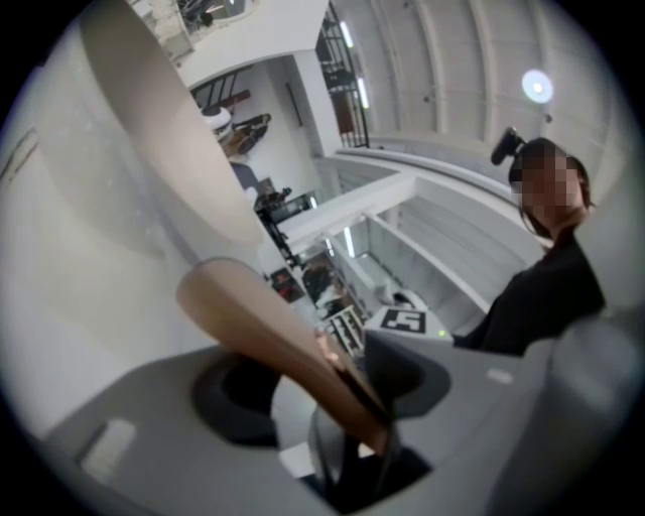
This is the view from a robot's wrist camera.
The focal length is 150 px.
- i need the depth for the surface at column 454, row 184
Report lengths in metres. Number only.
= 1.13
- Please report the distance between the lens and the surface at column 452, row 211. Report lengths in metres. Number only.
= 1.22
- i need the depth for the surface at column 356, row 234
Report lengths in metres. Number only.
= 3.73
